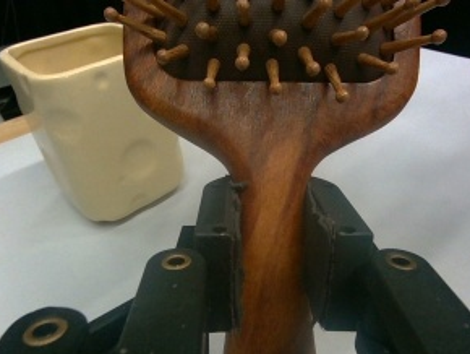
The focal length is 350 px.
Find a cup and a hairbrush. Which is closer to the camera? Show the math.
Cup: pixel (112, 155), depth ~ 21.8 cm
Hairbrush: pixel (271, 77), depth ~ 8.0 cm
Compare the depths: 8.0 < 21.8
Answer: hairbrush
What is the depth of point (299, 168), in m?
0.09
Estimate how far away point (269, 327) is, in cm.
8.3
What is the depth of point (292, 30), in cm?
8.2
